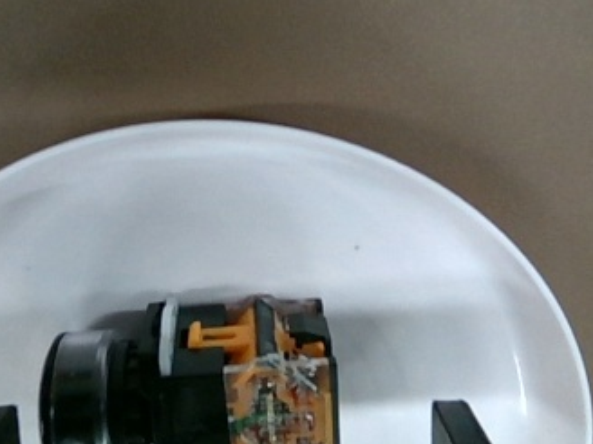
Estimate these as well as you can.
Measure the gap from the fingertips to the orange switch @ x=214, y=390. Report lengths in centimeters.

1.5

